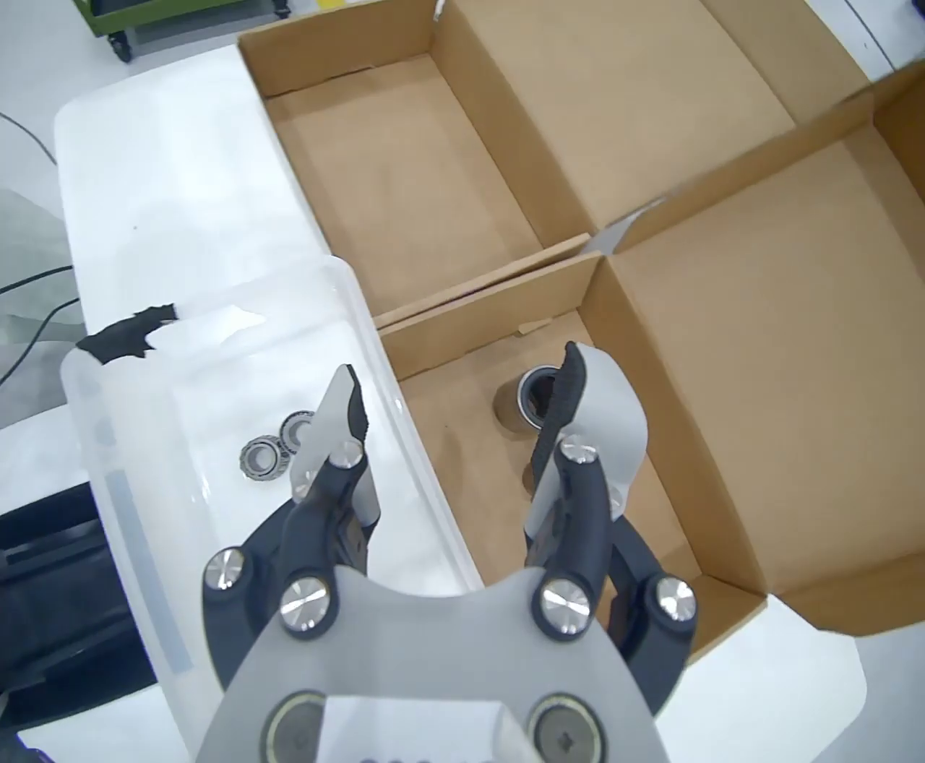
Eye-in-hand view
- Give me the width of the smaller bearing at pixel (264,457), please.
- 37 mm
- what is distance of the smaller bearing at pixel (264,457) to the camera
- 287 mm
